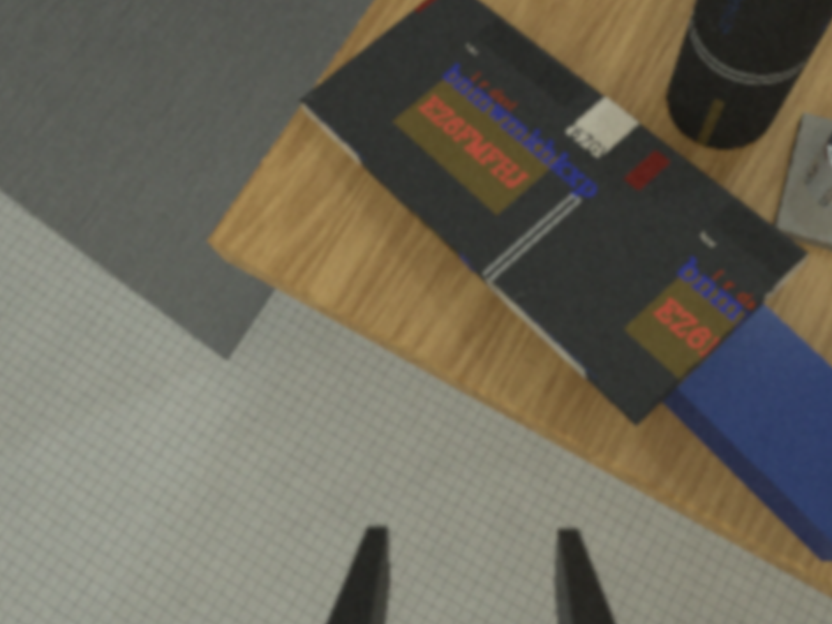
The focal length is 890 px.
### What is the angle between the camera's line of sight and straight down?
approx. 17 deg

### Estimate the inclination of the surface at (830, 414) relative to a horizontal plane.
approx. 0 deg

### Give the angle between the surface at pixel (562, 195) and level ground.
approx. 9 deg

